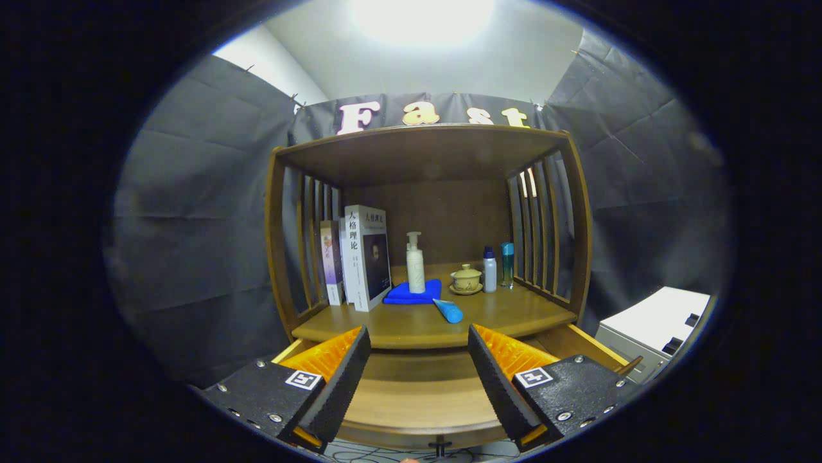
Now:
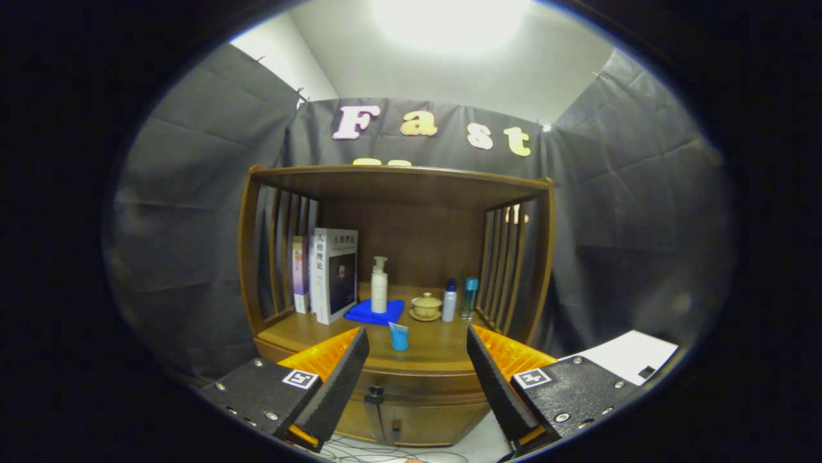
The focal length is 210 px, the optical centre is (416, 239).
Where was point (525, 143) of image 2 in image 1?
[524, 121]
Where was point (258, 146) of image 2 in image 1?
[262, 151]
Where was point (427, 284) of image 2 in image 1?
[461, 259]
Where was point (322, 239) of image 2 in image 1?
[354, 217]
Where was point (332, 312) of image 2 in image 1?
[371, 297]
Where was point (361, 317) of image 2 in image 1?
[401, 299]
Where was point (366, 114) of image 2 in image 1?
[366, 111]
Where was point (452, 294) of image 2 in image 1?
[491, 261]
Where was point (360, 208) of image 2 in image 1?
[382, 191]
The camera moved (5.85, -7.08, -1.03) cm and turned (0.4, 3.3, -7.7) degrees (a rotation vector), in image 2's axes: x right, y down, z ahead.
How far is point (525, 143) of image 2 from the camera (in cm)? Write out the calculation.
Match in image 1: (524, 121)
Lens distortion: too large to triangulate
Estimated depth ≈ 110.2 cm
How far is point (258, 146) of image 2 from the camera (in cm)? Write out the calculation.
Match in image 1: (262, 151)
Lens distortion: too large to triangulate
Estimated depth ≈ 77.7 cm
